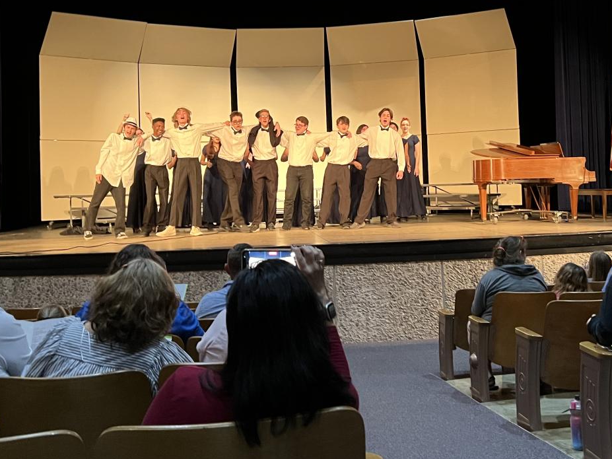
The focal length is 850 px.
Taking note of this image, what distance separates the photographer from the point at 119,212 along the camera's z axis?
32.8 feet

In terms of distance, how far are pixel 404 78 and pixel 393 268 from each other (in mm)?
7558

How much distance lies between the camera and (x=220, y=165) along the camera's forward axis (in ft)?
33.5

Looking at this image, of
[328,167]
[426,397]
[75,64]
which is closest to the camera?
[426,397]

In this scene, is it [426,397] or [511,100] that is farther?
[511,100]

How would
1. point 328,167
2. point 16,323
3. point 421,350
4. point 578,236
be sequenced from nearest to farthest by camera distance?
point 16,323 → point 421,350 → point 578,236 → point 328,167

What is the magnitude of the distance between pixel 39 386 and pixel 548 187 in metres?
10.2

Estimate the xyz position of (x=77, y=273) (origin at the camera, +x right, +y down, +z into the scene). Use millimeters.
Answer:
(-1891, 357, 7148)

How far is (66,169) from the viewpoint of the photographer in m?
12.9

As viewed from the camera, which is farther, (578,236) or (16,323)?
(578,236)

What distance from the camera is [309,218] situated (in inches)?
420

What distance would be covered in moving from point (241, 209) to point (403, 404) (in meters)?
6.55

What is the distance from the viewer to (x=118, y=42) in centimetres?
1335

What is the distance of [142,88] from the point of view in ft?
44.8

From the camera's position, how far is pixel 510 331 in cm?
458

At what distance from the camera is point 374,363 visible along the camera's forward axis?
19.6 feet

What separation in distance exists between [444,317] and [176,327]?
2.27m

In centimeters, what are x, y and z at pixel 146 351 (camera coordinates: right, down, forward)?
(-44, 34, 241)

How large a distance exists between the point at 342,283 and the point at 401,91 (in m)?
7.65

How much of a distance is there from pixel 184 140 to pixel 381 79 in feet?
17.0

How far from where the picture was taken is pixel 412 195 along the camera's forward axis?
12036mm

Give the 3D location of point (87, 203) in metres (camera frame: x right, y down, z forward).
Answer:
(-3.30, -0.40, 12.98)

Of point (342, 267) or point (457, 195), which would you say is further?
point (457, 195)
